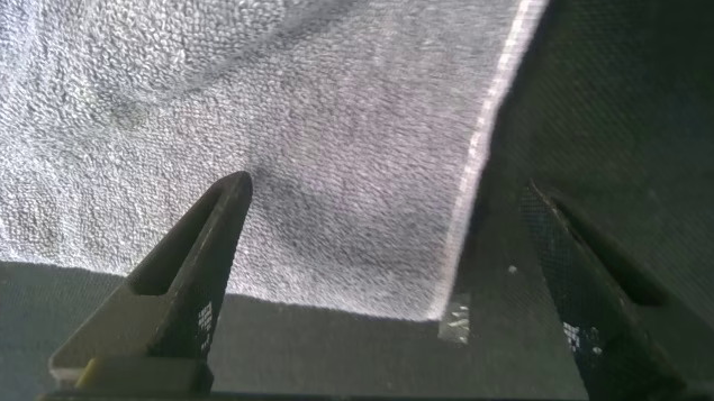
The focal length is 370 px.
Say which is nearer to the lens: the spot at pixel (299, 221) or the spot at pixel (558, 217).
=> The spot at pixel (558, 217).
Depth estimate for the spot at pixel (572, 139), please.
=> Around 127 mm.
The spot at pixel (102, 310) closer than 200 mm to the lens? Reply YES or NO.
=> YES.
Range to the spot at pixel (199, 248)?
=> Around 86 mm.
